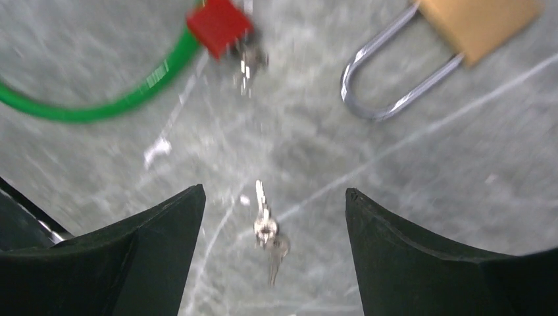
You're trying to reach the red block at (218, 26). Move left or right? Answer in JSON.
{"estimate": "left"}

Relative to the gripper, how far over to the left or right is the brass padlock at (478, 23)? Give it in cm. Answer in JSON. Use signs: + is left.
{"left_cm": -11.7}

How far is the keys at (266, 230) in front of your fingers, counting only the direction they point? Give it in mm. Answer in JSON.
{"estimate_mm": 19}

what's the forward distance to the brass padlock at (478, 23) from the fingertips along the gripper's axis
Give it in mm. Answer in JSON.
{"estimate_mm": 82}

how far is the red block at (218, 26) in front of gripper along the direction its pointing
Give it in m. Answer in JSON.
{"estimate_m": 0.100}

